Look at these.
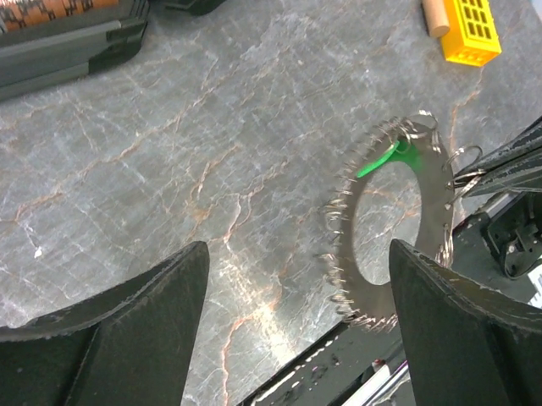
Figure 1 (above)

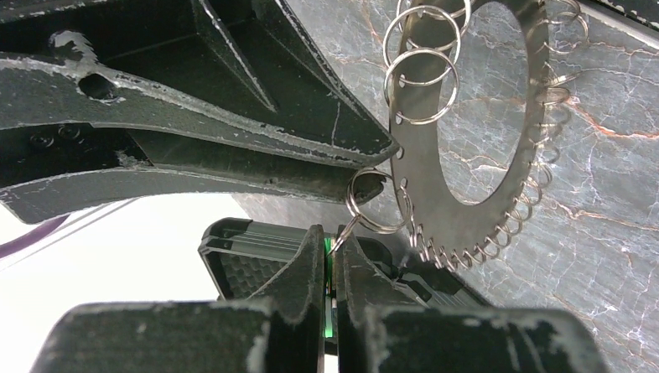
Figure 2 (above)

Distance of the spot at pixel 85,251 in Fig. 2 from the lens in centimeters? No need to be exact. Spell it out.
eighty-three centimetres
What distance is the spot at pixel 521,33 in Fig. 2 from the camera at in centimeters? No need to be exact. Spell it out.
twenty-one centimetres
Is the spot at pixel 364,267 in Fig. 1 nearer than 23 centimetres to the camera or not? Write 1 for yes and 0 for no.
0
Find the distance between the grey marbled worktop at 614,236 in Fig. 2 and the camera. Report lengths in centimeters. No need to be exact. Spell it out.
twenty-three centimetres
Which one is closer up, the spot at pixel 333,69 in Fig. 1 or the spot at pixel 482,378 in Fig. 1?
the spot at pixel 482,378 in Fig. 1
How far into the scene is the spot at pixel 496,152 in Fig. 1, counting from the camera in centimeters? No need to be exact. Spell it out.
seventeen centimetres
